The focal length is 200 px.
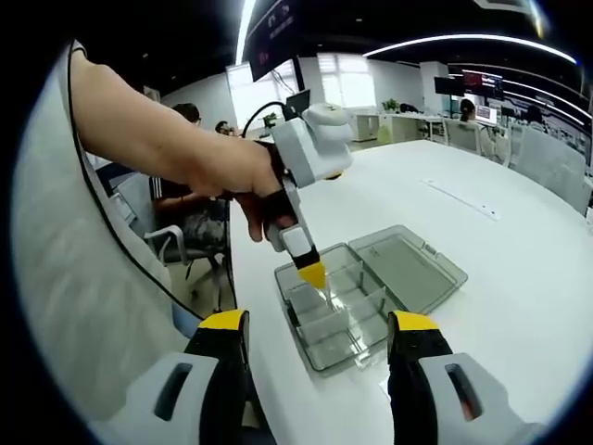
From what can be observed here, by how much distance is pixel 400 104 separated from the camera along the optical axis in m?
3.686

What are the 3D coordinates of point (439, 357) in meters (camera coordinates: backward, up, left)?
(-0.053, -0.054, -0.053)

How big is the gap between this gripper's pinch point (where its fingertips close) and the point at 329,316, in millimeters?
82

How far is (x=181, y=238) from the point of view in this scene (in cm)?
76.7

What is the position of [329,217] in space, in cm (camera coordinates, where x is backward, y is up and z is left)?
(-45.5, 1.8, -4.4)

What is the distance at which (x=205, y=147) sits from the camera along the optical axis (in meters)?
0.141

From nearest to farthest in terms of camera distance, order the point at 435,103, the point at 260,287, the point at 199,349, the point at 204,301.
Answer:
the point at 199,349 < the point at 260,287 < the point at 204,301 < the point at 435,103

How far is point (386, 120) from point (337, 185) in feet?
12.891

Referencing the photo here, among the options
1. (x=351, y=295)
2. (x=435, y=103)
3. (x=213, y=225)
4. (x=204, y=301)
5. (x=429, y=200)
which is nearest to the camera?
(x=351, y=295)

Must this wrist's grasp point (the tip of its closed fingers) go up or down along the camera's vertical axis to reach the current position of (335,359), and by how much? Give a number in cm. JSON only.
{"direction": "down", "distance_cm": 10.4}

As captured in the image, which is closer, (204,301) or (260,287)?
(260,287)

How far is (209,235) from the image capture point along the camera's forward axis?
2.980ft

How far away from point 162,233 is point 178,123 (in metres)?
0.941

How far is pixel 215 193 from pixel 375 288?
22.4 centimetres

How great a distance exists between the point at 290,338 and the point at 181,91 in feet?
17.051

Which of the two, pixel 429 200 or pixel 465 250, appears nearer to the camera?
pixel 465 250

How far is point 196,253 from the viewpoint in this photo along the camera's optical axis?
2.990ft

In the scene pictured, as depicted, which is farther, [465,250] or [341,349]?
[465,250]

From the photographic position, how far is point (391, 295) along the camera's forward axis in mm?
207

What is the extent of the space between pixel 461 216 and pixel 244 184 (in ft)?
1.510

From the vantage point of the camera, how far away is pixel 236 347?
6.9 centimetres

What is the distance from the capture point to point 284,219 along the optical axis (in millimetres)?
175

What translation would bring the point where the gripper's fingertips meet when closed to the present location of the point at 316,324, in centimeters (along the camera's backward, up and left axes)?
(-6.5, -5.2, 0.5)

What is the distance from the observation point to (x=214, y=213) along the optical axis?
1.007 metres

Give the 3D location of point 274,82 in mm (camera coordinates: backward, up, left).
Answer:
(-3585, 3281, 830)

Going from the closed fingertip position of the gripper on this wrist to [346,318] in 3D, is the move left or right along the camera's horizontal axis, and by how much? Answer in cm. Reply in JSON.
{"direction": "right", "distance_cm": 3.2}

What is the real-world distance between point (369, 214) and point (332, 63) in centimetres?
527.1
